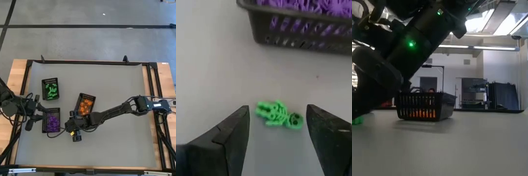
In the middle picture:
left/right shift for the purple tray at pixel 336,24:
3.3 centimetres to the right.
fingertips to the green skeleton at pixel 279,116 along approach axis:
0.7 centimetres.
